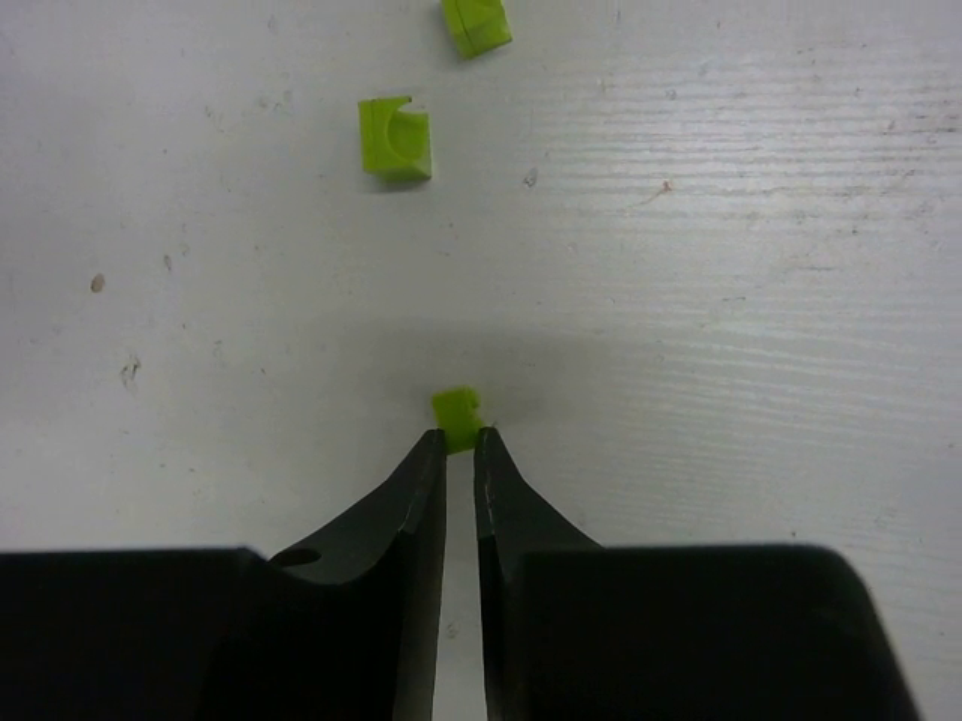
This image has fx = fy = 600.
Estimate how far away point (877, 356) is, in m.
0.139
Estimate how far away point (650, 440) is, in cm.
15.1
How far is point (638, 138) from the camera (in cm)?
14.2
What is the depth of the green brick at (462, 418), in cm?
16.1
